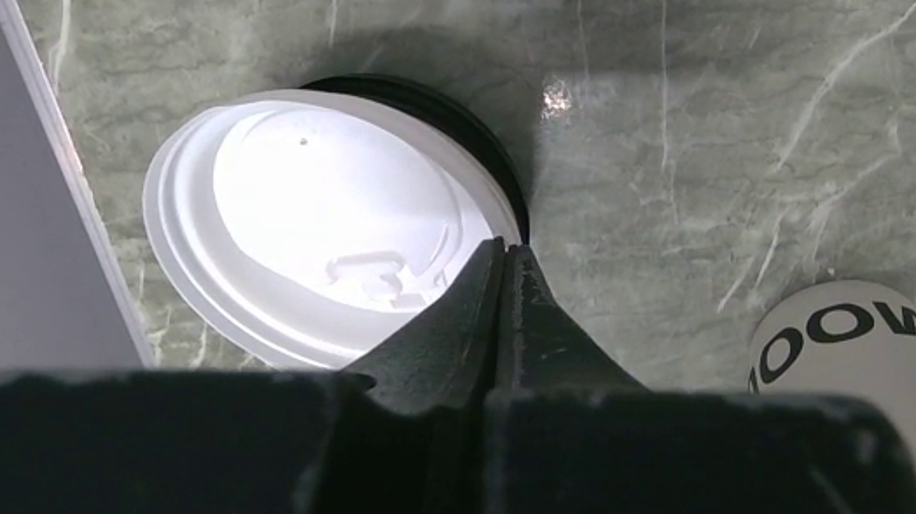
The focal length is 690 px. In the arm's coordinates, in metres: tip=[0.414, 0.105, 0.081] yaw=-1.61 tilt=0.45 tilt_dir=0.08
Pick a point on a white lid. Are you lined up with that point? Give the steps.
White lid: at (315, 215)
Spot straight below the gripper: (532, 140)
Error right in the image ≈ -0.054 m
Error up in the image ≈ -0.006 m
Image right, in the arm's axes = (cos(yaw), sin(yaw)) = (cos(-1.61), sin(-1.61)) = (-0.039, -0.999)
Image up, in the arm's axes = (-sin(yaw), cos(yaw)) = (0.999, -0.039)
Move = error right · image right + error up · image up = -0.054 · (-0.039, -0.999) + (-0.006) · (0.999, -0.039) = (-0.004, 0.054) m
New position = tip + move = (0.414, 0.105) + (-0.004, 0.054) = (0.410, 0.159) m
Distance to move = √((-0.004)² + 0.054²) = 0.054 m
Lined up (within 0.02 m)? 0.054 ≥ 0.02, so no
